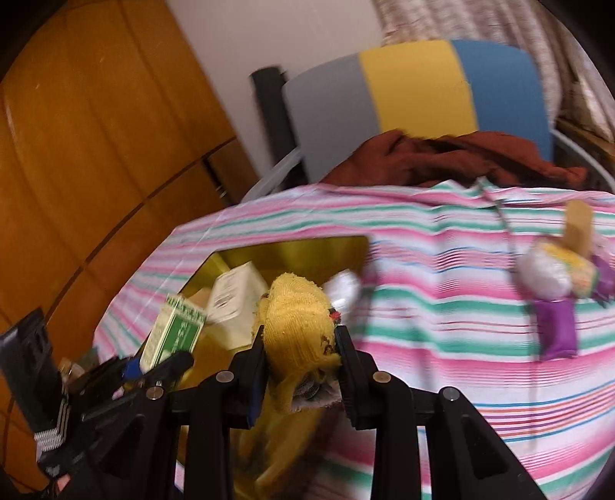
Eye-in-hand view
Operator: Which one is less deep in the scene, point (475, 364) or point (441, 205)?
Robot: point (475, 364)
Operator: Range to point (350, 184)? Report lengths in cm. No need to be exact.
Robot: 51cm
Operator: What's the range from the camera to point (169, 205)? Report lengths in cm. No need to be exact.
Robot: 93cm
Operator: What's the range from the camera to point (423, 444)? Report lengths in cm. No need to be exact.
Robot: 12cm
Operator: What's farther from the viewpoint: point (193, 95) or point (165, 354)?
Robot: point (193, 95)
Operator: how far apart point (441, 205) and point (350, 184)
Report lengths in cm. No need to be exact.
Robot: 24cm
